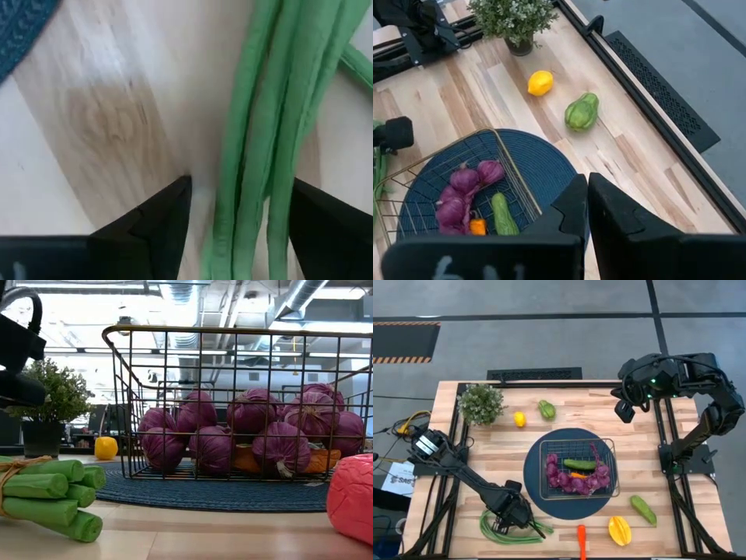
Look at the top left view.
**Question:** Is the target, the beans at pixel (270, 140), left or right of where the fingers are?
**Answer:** Right

